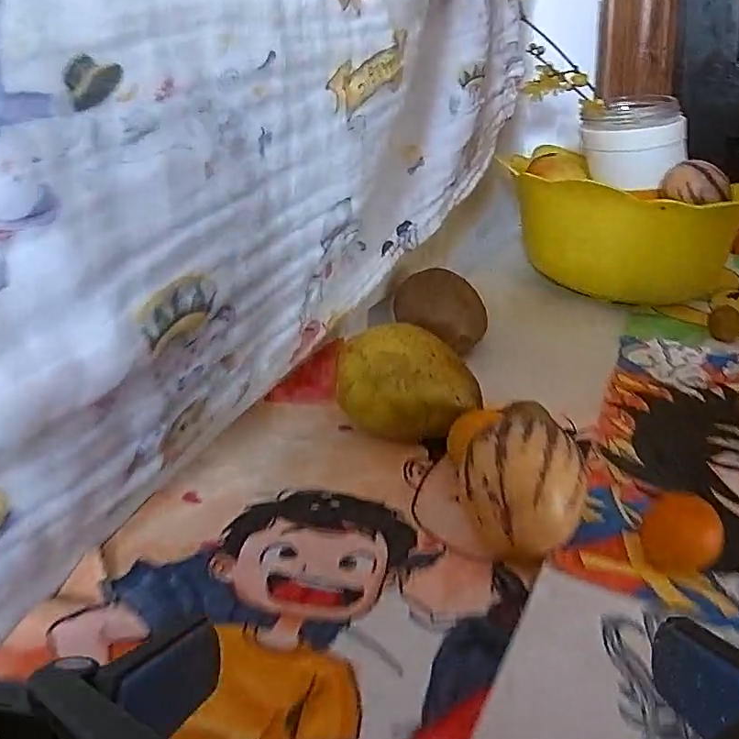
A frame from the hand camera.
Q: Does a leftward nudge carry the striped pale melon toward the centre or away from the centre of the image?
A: toward the centre
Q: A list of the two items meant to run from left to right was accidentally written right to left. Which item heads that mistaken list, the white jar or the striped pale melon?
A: the white jar
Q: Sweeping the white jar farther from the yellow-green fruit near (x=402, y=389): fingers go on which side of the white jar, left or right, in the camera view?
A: left
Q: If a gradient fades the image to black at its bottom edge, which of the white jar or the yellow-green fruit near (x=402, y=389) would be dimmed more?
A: the yellow-green fruit
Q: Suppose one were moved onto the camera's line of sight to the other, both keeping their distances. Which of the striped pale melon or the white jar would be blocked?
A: the white jar
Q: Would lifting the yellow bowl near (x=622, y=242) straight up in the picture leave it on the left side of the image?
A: no
